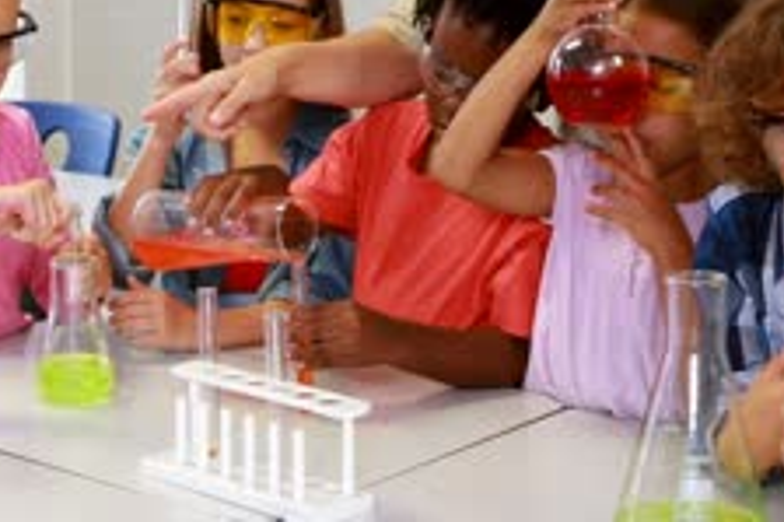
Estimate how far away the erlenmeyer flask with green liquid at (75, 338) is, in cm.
222.9
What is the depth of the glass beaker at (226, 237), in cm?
226.2
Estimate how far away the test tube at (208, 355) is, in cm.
202.1
